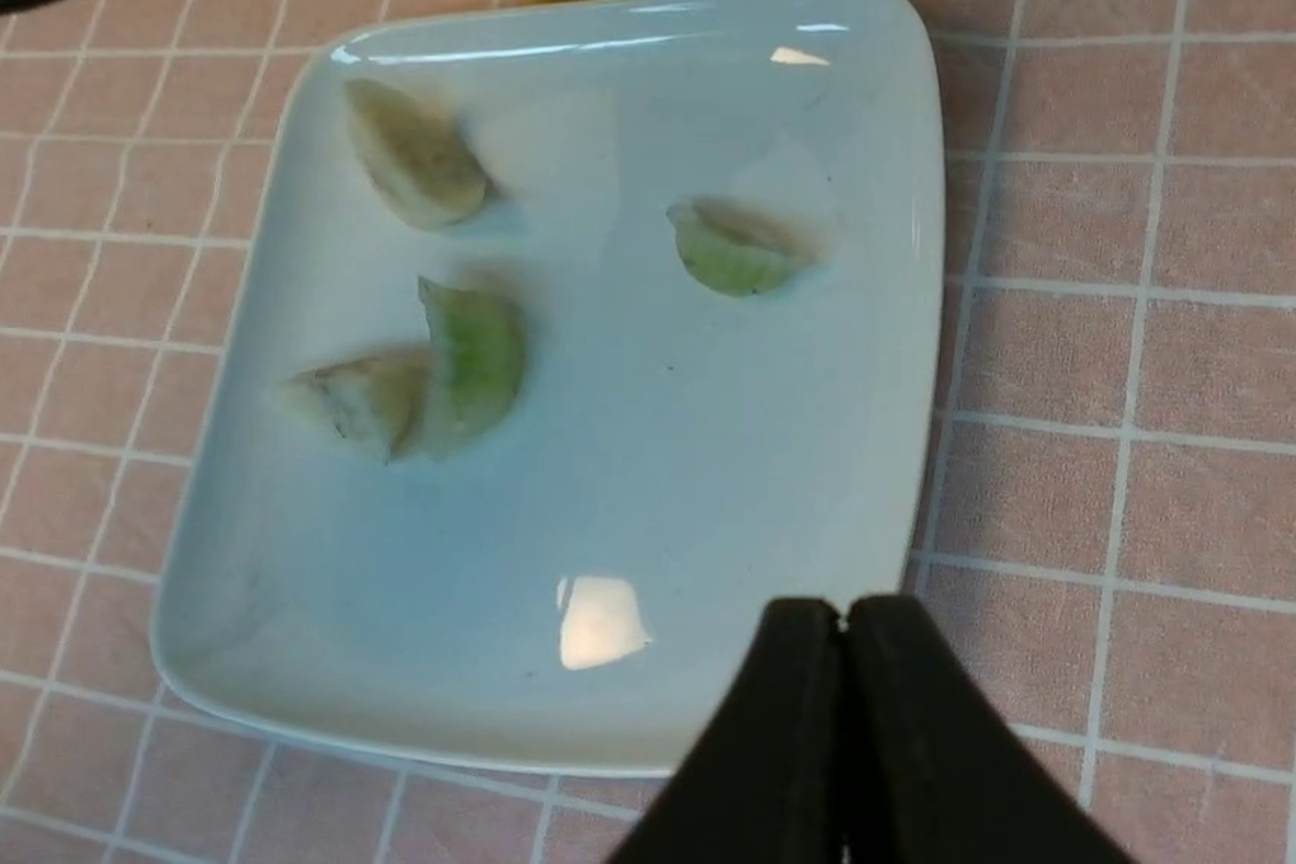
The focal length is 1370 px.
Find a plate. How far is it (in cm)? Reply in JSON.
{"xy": [647, 487], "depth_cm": 39.1}
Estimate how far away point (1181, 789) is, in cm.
31.9
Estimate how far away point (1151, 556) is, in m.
0.339
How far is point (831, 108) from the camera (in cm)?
40.9
